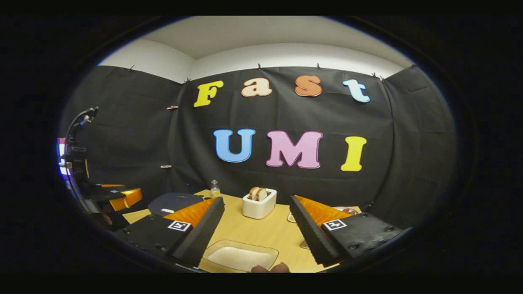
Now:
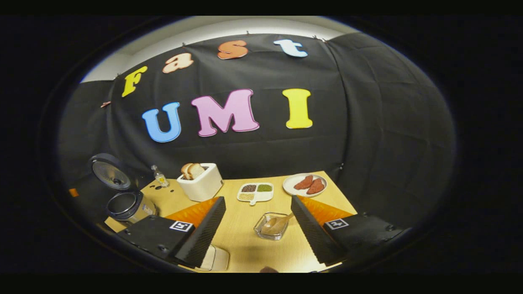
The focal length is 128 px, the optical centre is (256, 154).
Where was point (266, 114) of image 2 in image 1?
[327, 156]
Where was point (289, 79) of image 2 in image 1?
[352, 126]
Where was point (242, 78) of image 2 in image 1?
[314, 119]
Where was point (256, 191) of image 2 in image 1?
hidden
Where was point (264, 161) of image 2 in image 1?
[316, 194]
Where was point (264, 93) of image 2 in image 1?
[331, 137]
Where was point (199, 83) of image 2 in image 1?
[277, 117]
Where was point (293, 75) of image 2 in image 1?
[356, 121]
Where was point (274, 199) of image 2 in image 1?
hidden
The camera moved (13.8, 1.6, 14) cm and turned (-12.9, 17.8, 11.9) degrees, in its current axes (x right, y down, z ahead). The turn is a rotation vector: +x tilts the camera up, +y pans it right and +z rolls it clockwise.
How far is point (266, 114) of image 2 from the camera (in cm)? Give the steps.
Same point in image 1: (327, 156)
Lens distortion: too large to triangulate
Estimated depth ≈ 62.3 cm
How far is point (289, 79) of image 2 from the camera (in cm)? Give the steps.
Same point in image 1: (352, 126)
Lens distortion: too large to triangulate
Estimated depth ≈ 53.1 cm
